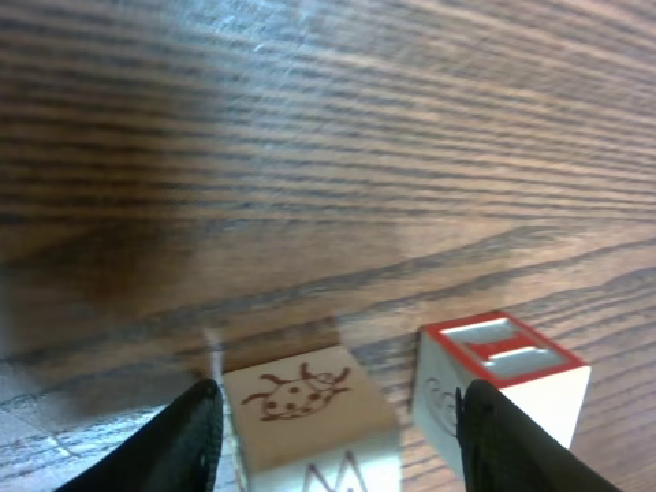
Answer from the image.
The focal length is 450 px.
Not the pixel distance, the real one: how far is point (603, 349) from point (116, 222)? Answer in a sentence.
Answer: The direct distance between point (603, 349) and point (116, 222) works out to 16.3 cm.
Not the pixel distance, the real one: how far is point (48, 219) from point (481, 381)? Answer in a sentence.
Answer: The direct distance between point (48, 219) and point (481, 381) works out to 8.7 cm.
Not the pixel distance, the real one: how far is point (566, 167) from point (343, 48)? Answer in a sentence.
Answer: The direct distance between point (566, 167) and point (343, 48) works out to 7.4 cm.
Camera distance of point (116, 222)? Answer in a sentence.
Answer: In this image, the depth of point (116, 222) is roughly 8.4 cm.
